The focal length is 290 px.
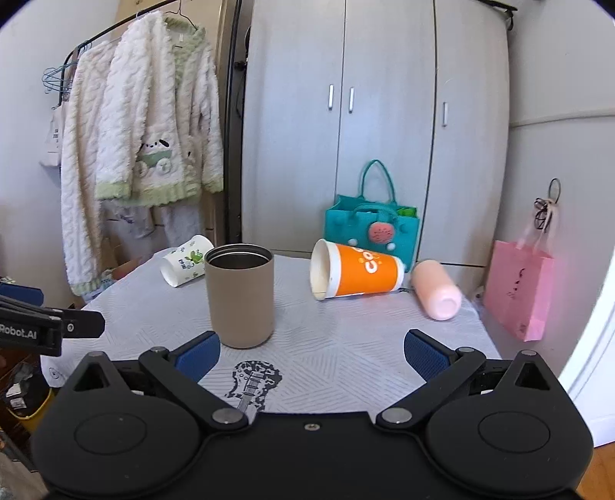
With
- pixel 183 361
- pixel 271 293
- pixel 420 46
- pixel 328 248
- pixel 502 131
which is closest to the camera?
pixel 183 361

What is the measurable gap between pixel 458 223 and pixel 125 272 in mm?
1372

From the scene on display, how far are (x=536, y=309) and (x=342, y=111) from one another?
89.4cm

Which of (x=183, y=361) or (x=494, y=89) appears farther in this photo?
(x=494, y=89)

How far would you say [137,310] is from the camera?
0.350m

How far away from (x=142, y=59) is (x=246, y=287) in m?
0.729

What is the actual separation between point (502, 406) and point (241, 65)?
4.772ft

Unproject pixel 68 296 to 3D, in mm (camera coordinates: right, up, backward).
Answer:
(-1287, -148, -1107)

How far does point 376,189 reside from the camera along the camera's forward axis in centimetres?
98.4

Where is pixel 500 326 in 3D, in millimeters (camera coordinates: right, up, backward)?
(652, -200, -816)

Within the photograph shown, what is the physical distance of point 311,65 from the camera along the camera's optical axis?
0.826m

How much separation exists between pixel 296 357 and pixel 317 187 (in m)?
0.805

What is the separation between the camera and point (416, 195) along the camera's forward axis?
99.1cm

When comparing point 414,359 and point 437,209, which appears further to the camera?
point 437,209

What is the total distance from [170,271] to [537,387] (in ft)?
1.480

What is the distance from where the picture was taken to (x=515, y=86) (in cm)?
76.2

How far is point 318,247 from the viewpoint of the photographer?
44.2 centimetres

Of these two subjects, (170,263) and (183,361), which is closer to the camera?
(183,361)

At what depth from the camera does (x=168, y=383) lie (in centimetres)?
6.4

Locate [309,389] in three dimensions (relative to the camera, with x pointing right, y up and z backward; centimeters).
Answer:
(-0.1, -11.7, -26.0)

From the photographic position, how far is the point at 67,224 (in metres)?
0.680

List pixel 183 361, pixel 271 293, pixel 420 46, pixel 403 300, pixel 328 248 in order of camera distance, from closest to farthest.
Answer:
pixel 183 361 → pixel 271 293 → pixel 328 248 → pixel 403 300 → pixel 420 46

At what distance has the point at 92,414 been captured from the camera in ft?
0.145
